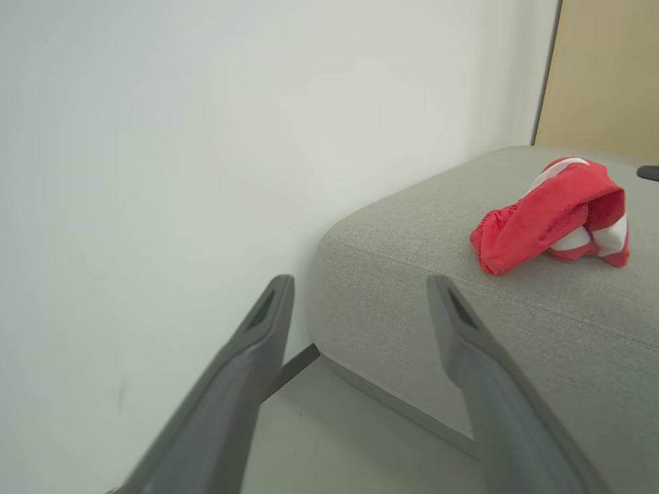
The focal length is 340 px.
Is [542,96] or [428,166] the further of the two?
[542,96]

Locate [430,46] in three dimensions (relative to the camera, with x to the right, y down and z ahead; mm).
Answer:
(221, -443, 704)

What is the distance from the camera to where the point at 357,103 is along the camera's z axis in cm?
59.4

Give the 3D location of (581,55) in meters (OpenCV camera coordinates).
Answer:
(1.148, -0.881, 1.361)

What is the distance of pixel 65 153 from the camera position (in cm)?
33.4

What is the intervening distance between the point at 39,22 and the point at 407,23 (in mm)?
575

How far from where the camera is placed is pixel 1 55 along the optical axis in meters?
0.28

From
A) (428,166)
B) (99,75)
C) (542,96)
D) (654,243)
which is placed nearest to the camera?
(99,75)

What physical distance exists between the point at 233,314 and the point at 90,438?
224 mm

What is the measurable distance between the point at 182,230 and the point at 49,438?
0.28 m

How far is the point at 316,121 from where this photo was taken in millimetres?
542

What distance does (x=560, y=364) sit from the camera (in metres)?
0.33

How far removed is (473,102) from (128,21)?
0.92 meters

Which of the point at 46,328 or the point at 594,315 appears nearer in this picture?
the point at 594,315

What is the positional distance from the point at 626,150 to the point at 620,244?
152.7cm

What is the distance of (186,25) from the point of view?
14.46 inches

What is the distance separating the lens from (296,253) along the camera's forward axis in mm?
604

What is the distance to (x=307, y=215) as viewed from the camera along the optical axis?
1.946ft

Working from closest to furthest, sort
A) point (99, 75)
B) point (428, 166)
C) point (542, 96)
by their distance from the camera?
point (99, 75) < point (428, 166) < point (542, 96)

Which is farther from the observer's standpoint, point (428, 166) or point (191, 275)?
point (428, 166)

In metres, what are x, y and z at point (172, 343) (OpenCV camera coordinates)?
(-0.213, 0.132, 0.483)

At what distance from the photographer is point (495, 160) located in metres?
0.84

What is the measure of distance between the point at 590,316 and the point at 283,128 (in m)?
0.46
